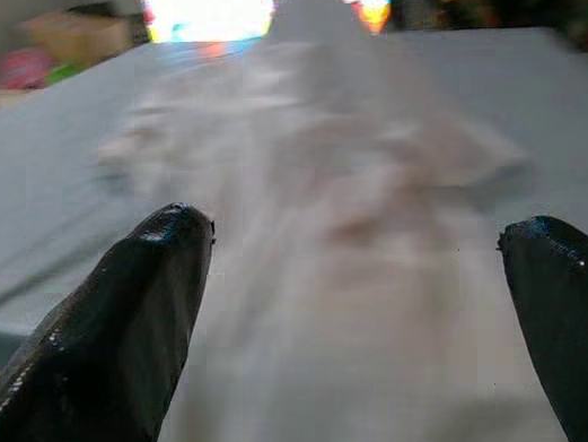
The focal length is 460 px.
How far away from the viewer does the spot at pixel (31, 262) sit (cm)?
25.6
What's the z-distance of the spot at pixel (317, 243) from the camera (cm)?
23.6
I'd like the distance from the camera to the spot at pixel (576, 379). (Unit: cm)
7.3
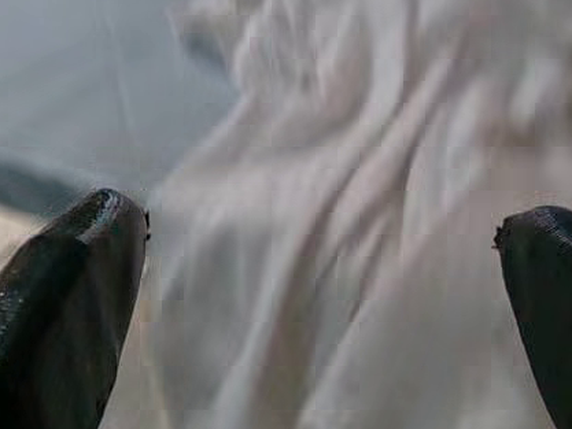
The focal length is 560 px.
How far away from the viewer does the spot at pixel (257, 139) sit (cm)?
24.1
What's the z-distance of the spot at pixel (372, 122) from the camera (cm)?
24.0
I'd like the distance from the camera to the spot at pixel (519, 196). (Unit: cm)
20.3
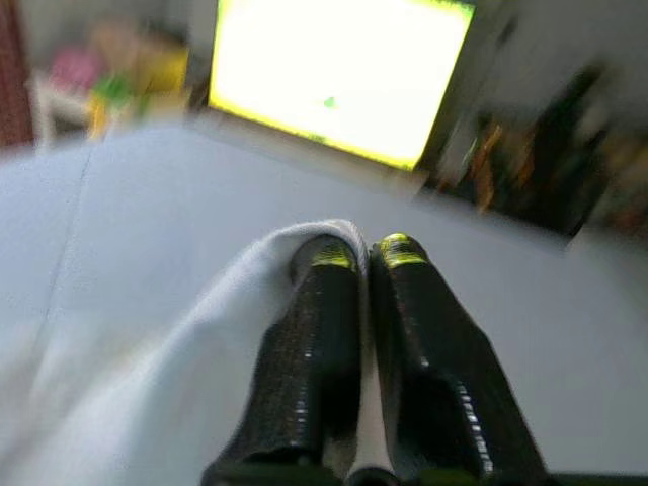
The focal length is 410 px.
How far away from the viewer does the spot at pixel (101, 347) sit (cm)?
25.1
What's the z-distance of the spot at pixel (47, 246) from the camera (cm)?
33.1
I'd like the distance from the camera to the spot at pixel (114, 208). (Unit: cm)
40.7
